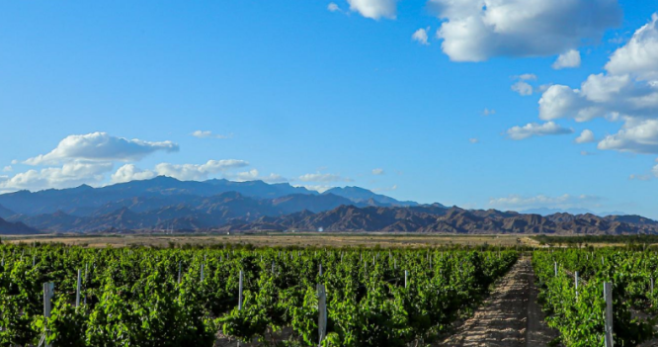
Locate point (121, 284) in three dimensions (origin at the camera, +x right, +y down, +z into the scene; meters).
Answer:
(-9.54, 5.09, 26.40)

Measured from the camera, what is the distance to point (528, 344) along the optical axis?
1718 centimetres

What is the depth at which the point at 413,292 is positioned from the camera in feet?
61.4

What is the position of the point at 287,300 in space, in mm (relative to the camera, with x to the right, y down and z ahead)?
(-1207, 3725, 16972)

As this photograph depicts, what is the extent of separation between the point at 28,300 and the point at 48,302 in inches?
418

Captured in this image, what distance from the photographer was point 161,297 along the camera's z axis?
12508 mm

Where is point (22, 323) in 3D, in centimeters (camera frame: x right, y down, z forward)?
(-690, 339, 1296)

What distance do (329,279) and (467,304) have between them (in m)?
5.80

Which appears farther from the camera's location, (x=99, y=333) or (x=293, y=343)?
(x=293, y=343)

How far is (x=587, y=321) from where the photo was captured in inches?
443

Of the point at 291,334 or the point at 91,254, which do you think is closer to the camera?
the point at 291,334

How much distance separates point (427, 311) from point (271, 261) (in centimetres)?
1664

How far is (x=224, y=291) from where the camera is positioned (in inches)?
848

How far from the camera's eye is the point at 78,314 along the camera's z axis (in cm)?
1024

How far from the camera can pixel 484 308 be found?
25.6 meters

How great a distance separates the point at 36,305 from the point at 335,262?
21.1 metres

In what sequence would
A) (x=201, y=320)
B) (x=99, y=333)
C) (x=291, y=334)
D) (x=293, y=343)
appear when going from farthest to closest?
(x=291, y=334)
(x=293, y=343)
(x=201, y=320)
(x=99, y=333)

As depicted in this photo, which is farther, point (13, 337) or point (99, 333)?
point (13, 337)

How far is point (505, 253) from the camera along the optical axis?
54.0m

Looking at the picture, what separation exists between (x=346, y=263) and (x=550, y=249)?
167 ft

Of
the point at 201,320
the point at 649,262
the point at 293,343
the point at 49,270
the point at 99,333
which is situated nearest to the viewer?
the point at 99,333

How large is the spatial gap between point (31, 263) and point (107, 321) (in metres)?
22.0

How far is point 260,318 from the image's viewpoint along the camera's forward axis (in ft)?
48.9
